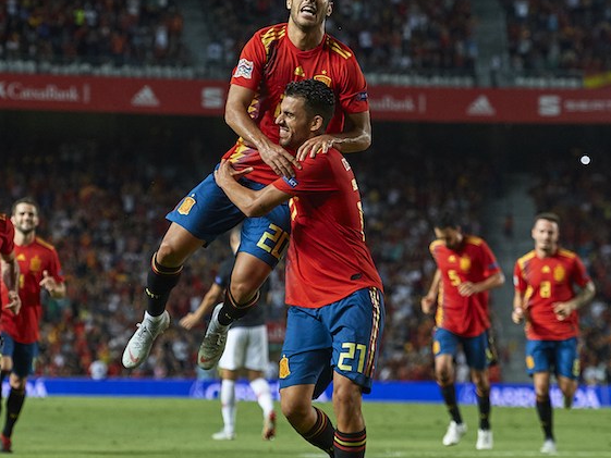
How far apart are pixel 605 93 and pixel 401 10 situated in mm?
7366

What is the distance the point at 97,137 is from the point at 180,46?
416cm

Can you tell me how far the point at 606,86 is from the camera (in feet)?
112

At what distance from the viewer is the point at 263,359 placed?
15.9 meters

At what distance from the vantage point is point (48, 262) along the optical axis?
13.0m

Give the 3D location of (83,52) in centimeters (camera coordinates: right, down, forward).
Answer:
(-670, -532, 3254)

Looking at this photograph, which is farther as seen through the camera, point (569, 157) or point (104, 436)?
point (569, 157)

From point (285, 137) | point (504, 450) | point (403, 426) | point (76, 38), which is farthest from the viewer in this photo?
point (76, 38)

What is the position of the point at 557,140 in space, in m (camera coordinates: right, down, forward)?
(8.58, -3.01, 37.17)

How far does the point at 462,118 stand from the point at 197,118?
8384mm

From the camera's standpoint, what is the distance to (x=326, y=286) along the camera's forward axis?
7.03 m

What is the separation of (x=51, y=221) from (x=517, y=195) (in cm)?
1502

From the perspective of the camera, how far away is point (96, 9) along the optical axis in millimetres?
33536

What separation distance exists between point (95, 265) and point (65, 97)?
16.8 ft

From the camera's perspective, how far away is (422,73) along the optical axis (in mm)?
34293

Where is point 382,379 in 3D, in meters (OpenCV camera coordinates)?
(1.99, 3.86, 27.82)

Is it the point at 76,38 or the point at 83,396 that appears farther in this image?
the point at 76,38

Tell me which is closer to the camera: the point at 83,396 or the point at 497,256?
the point at 83,396

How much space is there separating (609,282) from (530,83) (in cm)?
726

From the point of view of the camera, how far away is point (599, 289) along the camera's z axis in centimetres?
3131

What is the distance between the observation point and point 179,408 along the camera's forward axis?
21.8 metres

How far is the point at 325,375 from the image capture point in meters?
7.56

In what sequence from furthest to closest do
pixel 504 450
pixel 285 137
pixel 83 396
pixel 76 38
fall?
pixel 76 38, pixel 83 396, pixel 504 450, pixel 285 137
